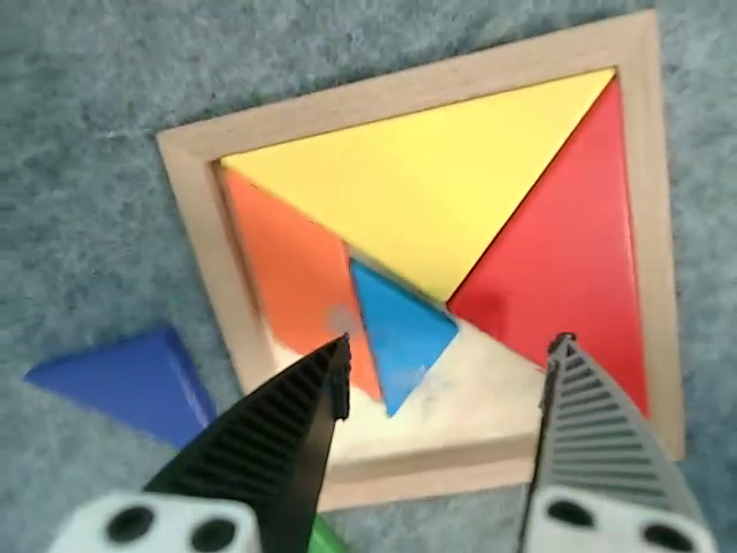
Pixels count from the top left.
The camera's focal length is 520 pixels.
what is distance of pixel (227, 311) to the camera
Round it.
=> 14 cm
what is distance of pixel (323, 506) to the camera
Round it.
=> 16 cm
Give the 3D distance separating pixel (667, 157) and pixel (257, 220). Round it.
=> 11 cm
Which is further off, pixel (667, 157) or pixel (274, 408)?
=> pixel (667, 157)
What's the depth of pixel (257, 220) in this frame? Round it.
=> 14 cm
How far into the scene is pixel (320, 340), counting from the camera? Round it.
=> 14 cm
